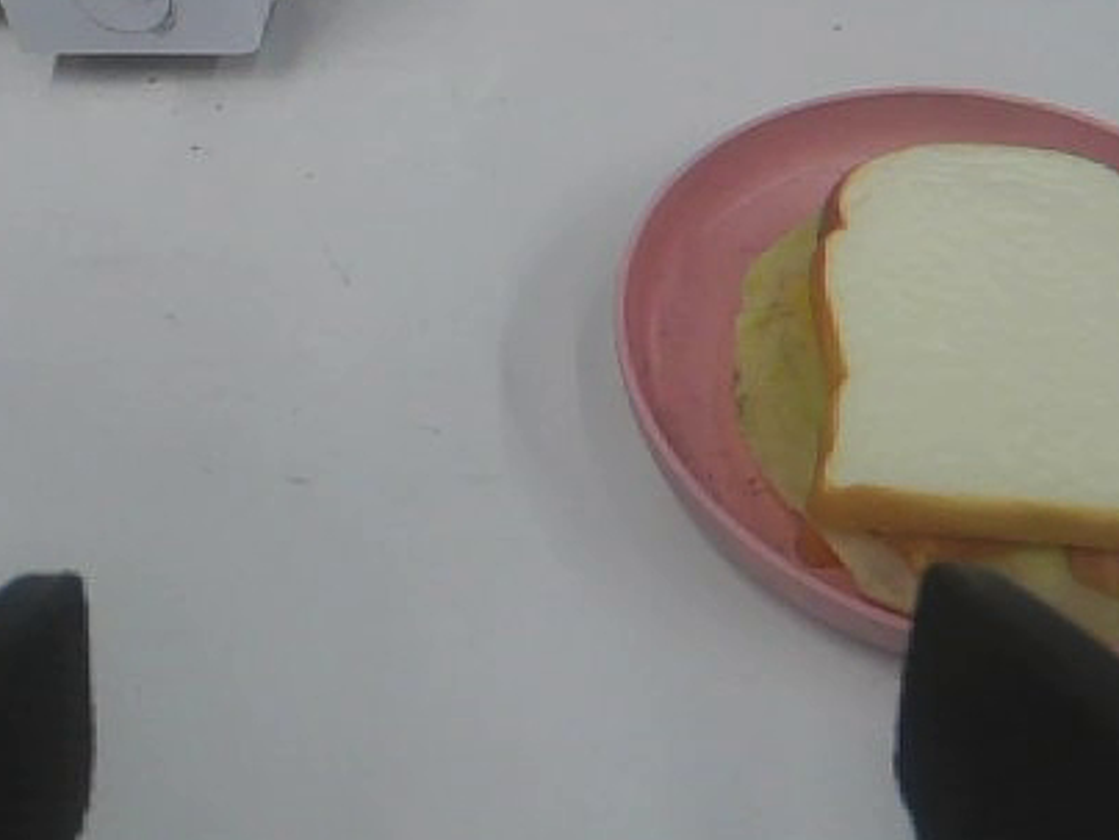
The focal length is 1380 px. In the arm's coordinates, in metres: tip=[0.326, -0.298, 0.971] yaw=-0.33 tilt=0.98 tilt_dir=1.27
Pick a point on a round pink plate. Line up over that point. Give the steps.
Round pink plate: at (679, 267)
Going straight down, the gripper lands: below the picture
Error right in the picture ~ 0.059 m
Error up in the picture ~ 0.230 m
Picture right, in the arm's axes = (cos(yaw), sin(yaw)) = (cos(-0.33), sin(-0.33)) = (0.946, -0.324)
Picture up, in the arm's axes = (-sin(yaw), cos(yaw)) = (0.324, 0.946)
Move = error right * picture right + error up * picture up = 0.059 * (0.946, -0.324) + 0.230 * (0.324, 0.946) = (0.130, 0.198) m
New position = tip + move = (0.326, -0.298) + (0.130, 0.198) = (0.456, -0.100) m
Distance to move = sqrt(0.130**2 + 0.198**2) = 0.237 m
Lined up before moving (within 0.02 m)? 0.237 >= 0.02, so no
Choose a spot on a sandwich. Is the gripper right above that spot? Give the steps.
Sandwich: at (1023, 350)
Going straight down, the gripper lands: below the picture
Error right in the picture ~ 0.142 m
Error up in the picture ~ 0.165 m
Picture right, in the arm's axes = (cos(yaw), sin(yaw)) = (cos(-0.33), sin(-0.33)) = (0.946, -0.324)
Picture up, in the arm's axes = (-sin(yaw), cos(yaw)) = (0.324, 0.946)
Move = error right * picture right + error up * picture up = 0.142 * (0.946, -0.324) + 0.165 * (0.324, 0.946) = (0.188, 0.110) m
New position = tip + move = (0.326, -0.298) + (0.188, 0.110) = (0.514, -0.188) m
Distance to move = sqrt(0.188**2 + 0.110**2) = 0.218 m
Lined up (within 0.02 m)? 0.218 >= 0.02, so no
